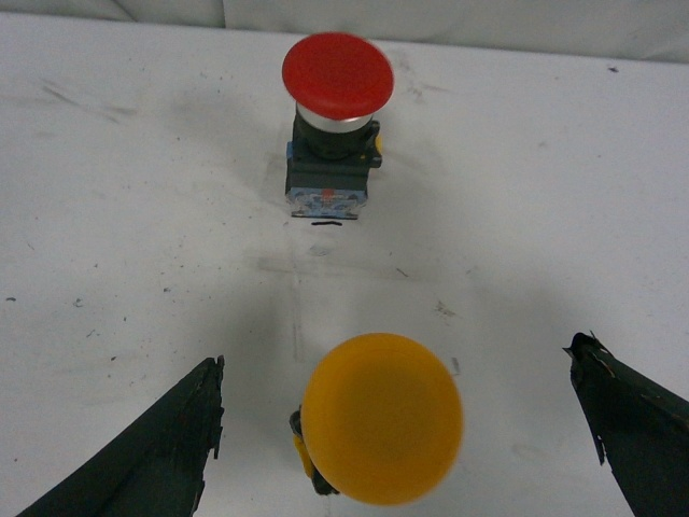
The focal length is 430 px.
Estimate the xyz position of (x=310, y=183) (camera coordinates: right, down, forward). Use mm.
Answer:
(-15, -34, 180)

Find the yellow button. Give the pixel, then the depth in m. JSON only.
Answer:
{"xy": [380, 431], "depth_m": 0.097}

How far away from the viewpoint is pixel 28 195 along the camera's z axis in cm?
19.4

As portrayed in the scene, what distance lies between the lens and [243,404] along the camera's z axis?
0.17 meters

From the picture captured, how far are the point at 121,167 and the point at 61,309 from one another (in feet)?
0.24

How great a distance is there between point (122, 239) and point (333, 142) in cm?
10.6

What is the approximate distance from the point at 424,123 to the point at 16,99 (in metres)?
0.21

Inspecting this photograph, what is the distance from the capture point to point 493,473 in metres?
0.17

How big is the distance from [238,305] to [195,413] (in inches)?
3.96

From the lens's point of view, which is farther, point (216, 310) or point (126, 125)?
point (126, 125)

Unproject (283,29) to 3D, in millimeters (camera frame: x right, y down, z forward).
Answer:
(-36, -139, 252)

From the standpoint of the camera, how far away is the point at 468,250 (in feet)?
0.69

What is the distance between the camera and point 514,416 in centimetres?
17.8

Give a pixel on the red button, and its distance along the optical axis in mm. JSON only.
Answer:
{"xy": [335, 120], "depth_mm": 146}

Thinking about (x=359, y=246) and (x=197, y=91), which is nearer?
(x=359, y=246)

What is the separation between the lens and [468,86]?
10.08 inches

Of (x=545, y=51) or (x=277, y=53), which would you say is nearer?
(x=277, y=53)

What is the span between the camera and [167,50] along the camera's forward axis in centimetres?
24.1

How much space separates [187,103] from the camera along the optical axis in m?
0.23
